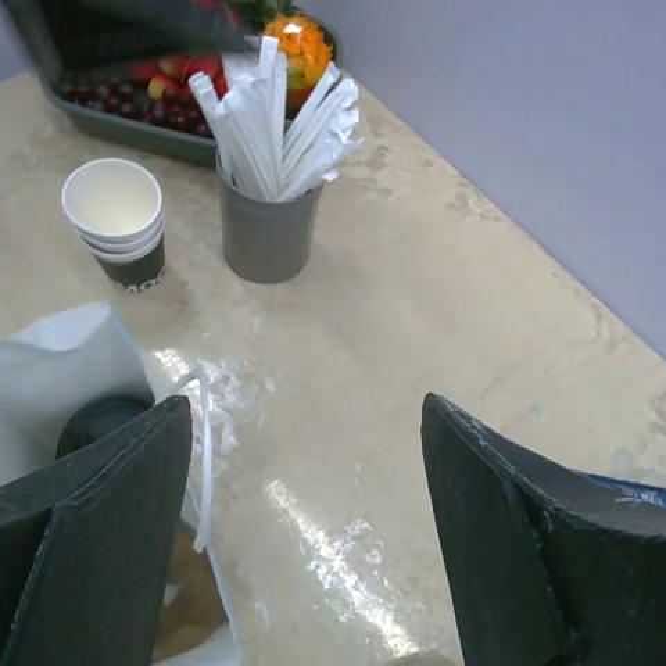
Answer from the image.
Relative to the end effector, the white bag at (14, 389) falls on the left.
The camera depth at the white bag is 35.9 centimetres.
